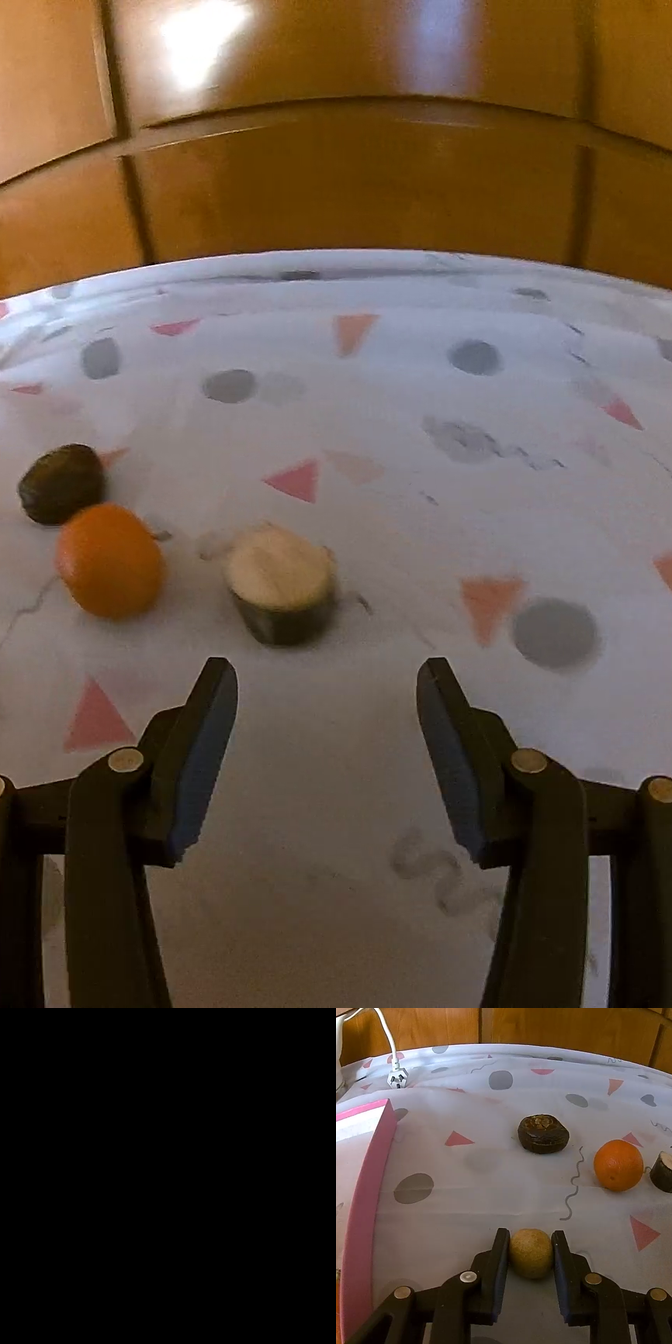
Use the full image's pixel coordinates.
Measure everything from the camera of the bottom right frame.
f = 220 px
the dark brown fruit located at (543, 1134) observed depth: 6.7 inches
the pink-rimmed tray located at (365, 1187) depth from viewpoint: 4.6 inches
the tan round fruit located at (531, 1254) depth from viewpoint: 3.9 inches
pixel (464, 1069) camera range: 12.5 inches
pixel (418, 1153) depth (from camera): 6.9 inches
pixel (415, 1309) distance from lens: 2.6 inches
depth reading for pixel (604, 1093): 10.6 inches
